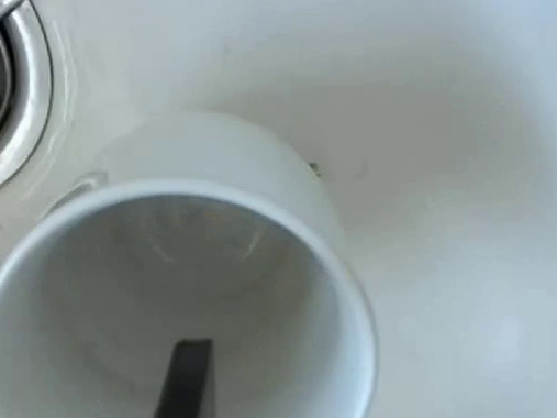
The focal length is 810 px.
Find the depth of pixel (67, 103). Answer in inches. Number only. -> 13
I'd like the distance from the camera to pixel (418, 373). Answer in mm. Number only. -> 355
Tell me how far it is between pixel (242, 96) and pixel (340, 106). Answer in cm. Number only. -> 4
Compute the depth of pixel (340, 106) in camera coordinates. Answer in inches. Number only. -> 13
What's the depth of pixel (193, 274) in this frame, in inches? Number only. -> 12
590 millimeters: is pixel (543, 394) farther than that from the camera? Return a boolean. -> false
